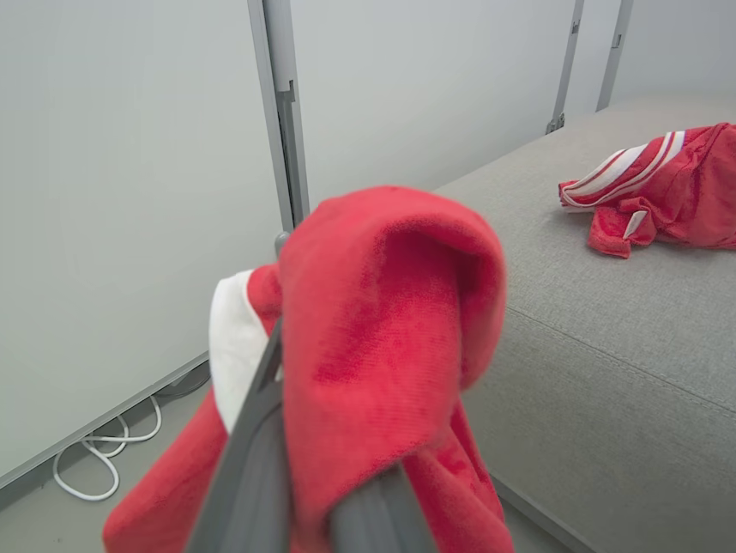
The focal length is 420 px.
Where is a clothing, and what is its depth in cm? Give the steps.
Location: (682, 190)
Opposite edges: (668, 133), (674, 242)
Size in pixels = √((674 - 668)² + (242 - 133)²) = 109 px
Physical size ≈ 10.6 cm
Depth = focal length × physical size / size in pixels = 420 × 10.6 / 109 = 40.8 cm
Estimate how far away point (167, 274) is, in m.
0.686
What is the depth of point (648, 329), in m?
0.358
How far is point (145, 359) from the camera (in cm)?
71.8
